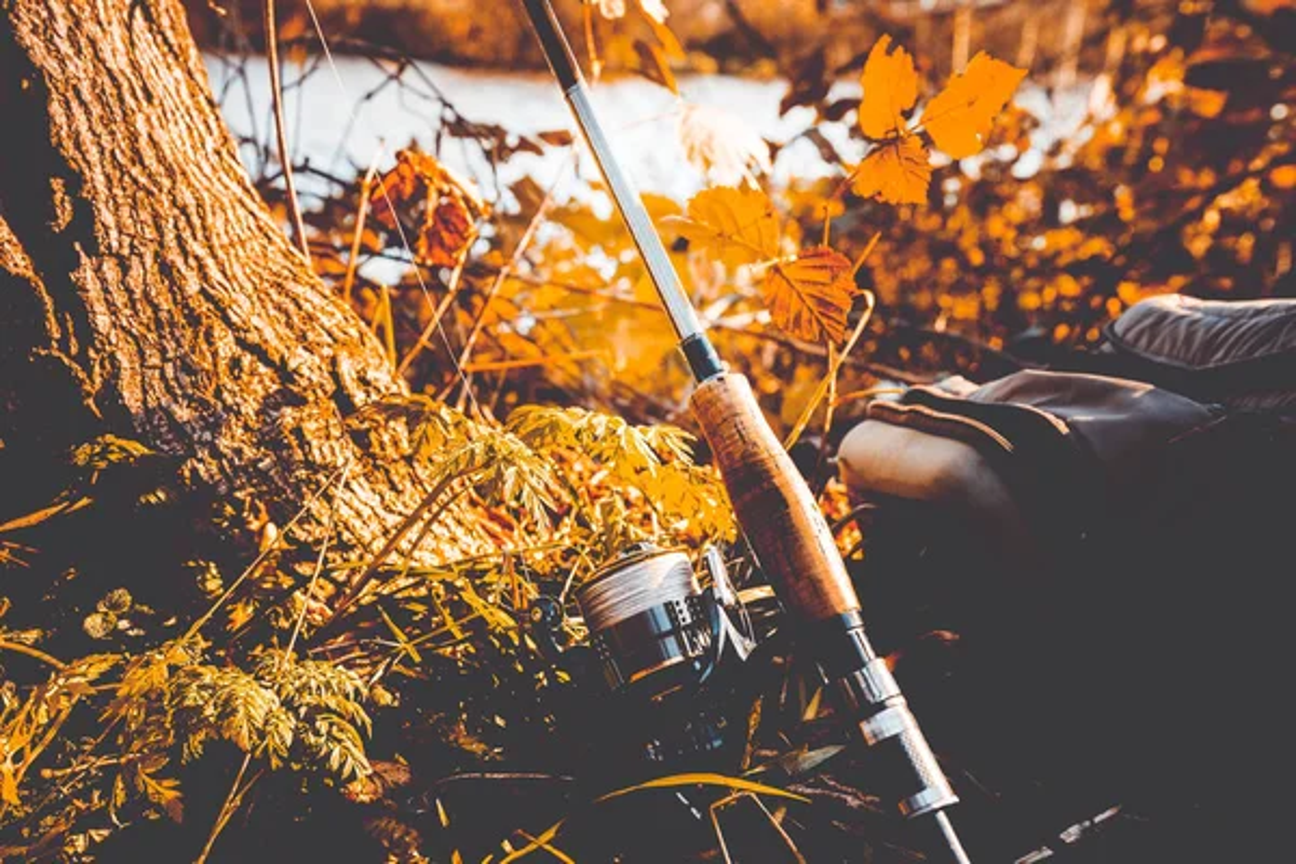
| d(the dry leaf at (x=428, y=206), the spinning reel at (x=657, y=655)) | 15.5 inches |
| farther from viewpoint the thin twig at (x=839, y=357) vs the cork handle | the thin twig |
| the dry leaf at (x=428, y=206) grip opening | 2.3 inches |
| deeper object, the spinning reel vs the dry leaf at (x=428, y=206) | the dry leaf |
| the cork handle real-world length | 4.9 inches |
| width across the cork handle | 1.4 inches |
| distance camera to the yellow leaf at (x=970, y=104) | 27.6 inches |
